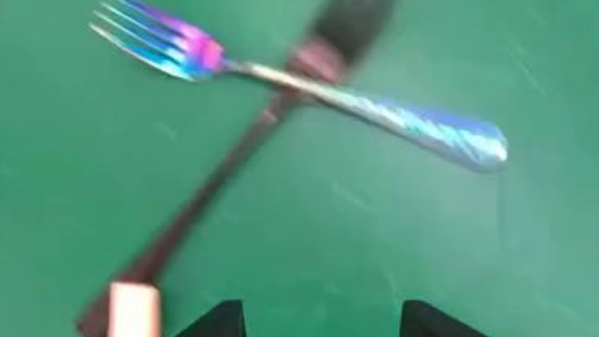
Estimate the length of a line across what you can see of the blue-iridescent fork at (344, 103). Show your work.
Physical size ≈ 20.1 cm
Endpoints: (99, 19), (505, 159)
Apparent size = √((505 − 99)² + (159 − 19)²) = 429 px
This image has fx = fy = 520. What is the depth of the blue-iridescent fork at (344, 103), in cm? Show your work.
Distance from the camera = focal length × physical size ÷ apparent size = 520 × 20.1 ÷ 429 = 24.4 cm
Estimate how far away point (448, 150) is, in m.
0.22
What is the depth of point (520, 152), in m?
0.21
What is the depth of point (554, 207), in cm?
20.6
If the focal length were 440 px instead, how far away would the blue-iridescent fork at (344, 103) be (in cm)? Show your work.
Distance from the camera = focal length × physical size ÷ apparent size = 440 × 20.1 ÷ 429 = 20.6 cm
